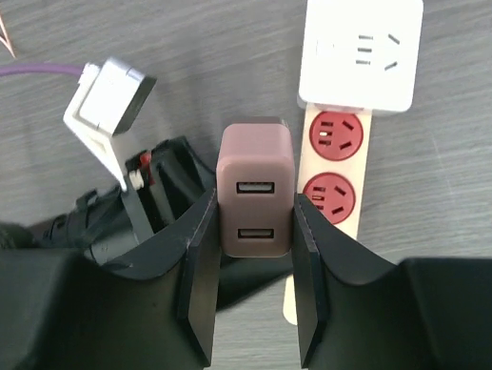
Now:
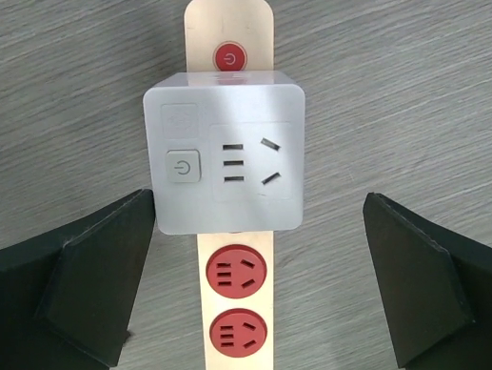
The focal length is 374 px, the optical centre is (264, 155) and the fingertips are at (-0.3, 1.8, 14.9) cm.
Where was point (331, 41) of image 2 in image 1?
[429, 24]
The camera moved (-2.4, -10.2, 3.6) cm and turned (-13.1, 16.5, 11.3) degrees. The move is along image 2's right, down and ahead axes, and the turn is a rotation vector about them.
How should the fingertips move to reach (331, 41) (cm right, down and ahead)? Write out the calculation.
Match in image 1: (429, 24)
Lens distortion: small
Without the rotation = (429, 24) rotated by (13.1, -16.5, -11.3) degrees = (286, -90)
Disparity in y = -90 - 41 = -131 px
Pixels from centre = -90 - 155 = -245 px
Depth = (focal length · move down - pixels from centre · move ahead) / disparity = (374 · (-10.2) - (-245) · 3.6) / (-131) = (-3814.8 - (-882)) / (-131) = -2932.8 / (-131) = 22.4 cm
Right of the camera = (x - centre x) · depth / focal length = (331 - 264) · 22.4 / 374 = 4.0 cm
Down from the camera = (y - centre y) · depth / focal length = (41 - 155) · 22.4 / 374 = -6.8 cm
Offset = (right, down, depth) - fingertips = (4.0, -6.8, 22.4) - (-0.3, 1.8, 14.9) = (4.3, -8.6, 7.5) cm
Is that point where the fingertips would close? no
